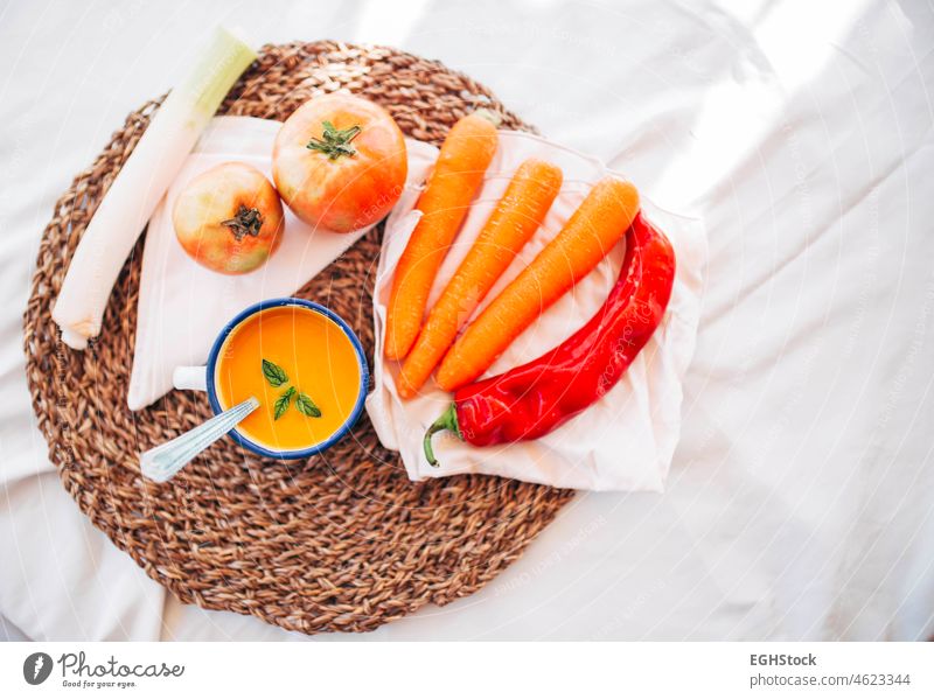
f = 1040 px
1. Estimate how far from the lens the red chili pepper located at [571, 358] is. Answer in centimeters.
Somewhere near 64.8 centimeters.
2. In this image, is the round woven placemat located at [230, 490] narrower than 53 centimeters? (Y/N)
Y
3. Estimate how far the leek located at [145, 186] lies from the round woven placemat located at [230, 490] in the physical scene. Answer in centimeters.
The distance is about 19.4 centimeters.
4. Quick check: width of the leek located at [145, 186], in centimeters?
I'd put it at 2.9 centimeters.
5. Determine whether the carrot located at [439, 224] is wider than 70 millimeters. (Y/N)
N
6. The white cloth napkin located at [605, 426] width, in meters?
About 0.211 meters across.
